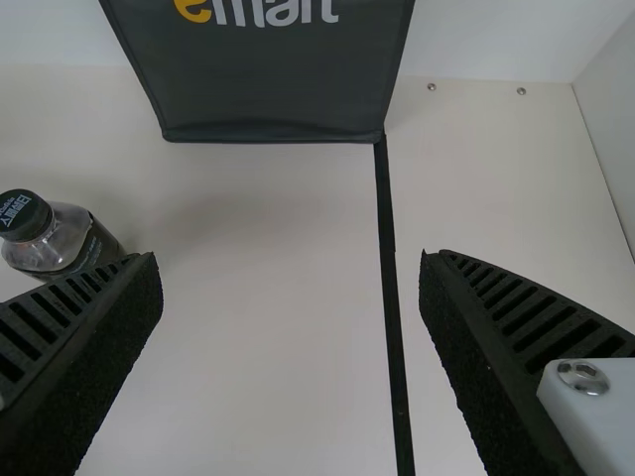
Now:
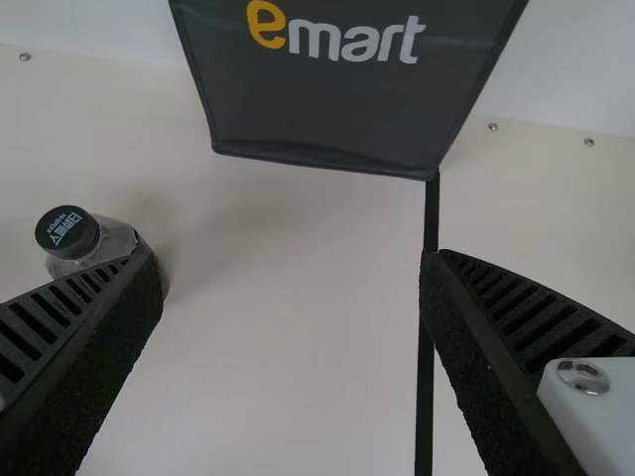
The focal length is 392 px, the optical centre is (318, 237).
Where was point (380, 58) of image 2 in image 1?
[303, 19]
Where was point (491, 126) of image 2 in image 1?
[430, 86]
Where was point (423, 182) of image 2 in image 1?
[370, 145]
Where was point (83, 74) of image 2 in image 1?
[24, 83]
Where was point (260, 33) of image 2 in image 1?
[186, 8]
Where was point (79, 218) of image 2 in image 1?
[29, 199]
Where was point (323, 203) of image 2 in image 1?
[278, 176]
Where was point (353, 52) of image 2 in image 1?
[277, 16]
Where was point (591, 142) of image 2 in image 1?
[523, 91]
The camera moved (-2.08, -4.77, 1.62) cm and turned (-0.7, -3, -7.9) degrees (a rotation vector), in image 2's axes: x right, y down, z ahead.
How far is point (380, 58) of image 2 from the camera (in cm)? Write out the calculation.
Match in image 1: (303, 19)
Lens distortion: small
Without the rotation = (303, 19) rotated by (0.7, 3, 7.9) degrees = (354, 14)
Disparity in y = 14 - 58 = -44 px
Pixels from centre = 14 - 237 = -223 px
Depth = (focal length * move down - pixels from centre * move ahead) / disparity = (392 * (-4.77) - (-223) * 1.62) / (-44) = (-1869.84 - (-361.26)) / (-44) = -1508.58 / (-44) = 34.3 cm
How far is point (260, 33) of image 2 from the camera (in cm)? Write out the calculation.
Match in image 1: (186, 8)
Lens distortion: small
Without the rotation = (186, 8) rotated by (0.7, 3, 7.9) degrees = (240, -10)
Disparity in y = -10 - 33 = -43 px
Pixels from centre = -10 - 237 = -247 px
Depth = (focal length * move down - pixels from centre * move ahead) / disparity = (392 * (-4.77) - (-247) * 1.62) / (-43) = (-1869.84 - (-400.14)) / (-43) = -1469.7 / (-43) = 34.2 cm
